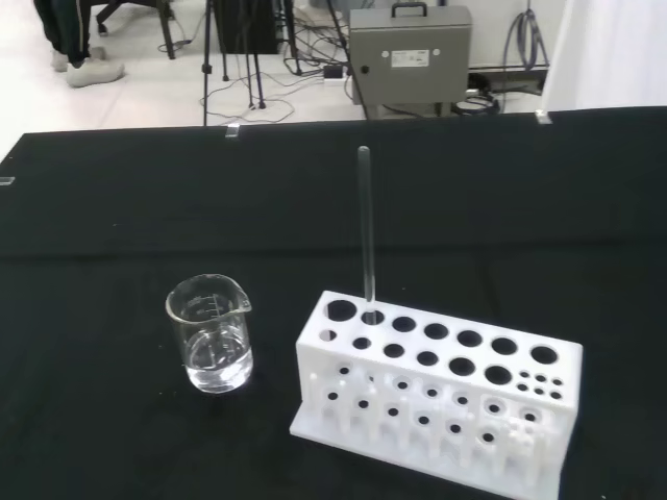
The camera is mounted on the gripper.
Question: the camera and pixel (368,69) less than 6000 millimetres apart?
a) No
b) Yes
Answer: b

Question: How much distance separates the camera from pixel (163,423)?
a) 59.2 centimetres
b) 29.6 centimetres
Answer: a

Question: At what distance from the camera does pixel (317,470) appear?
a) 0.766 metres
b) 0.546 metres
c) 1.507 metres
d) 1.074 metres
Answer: b

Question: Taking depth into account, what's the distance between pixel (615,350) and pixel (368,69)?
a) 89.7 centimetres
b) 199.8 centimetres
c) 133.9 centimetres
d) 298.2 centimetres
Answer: b

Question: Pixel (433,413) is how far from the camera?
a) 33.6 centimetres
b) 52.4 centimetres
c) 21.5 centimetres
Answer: b

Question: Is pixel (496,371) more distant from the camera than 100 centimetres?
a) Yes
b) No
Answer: b

